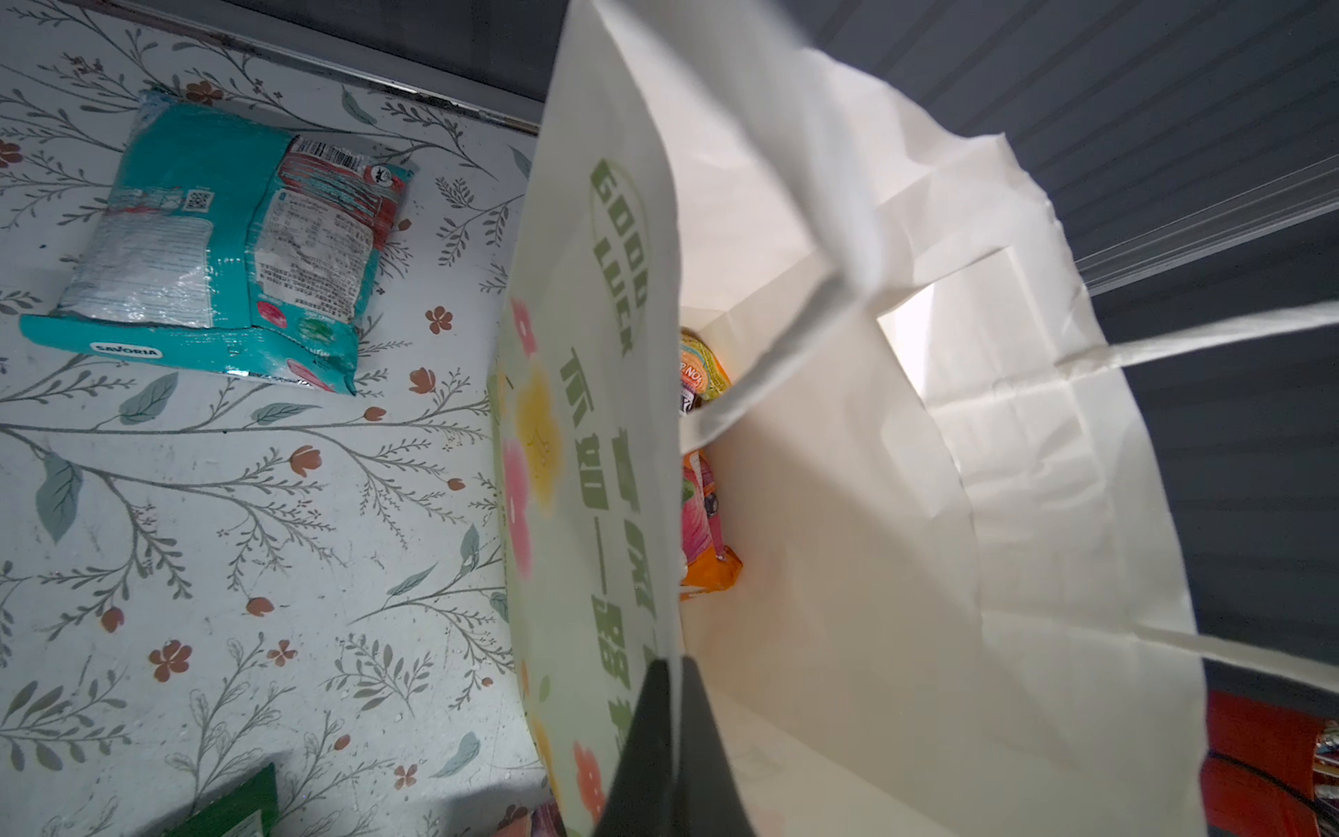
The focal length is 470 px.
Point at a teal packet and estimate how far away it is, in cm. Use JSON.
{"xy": [225, 277], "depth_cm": 23.6}
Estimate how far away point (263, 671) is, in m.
0.248
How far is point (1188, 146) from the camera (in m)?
0.431
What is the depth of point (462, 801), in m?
0.272
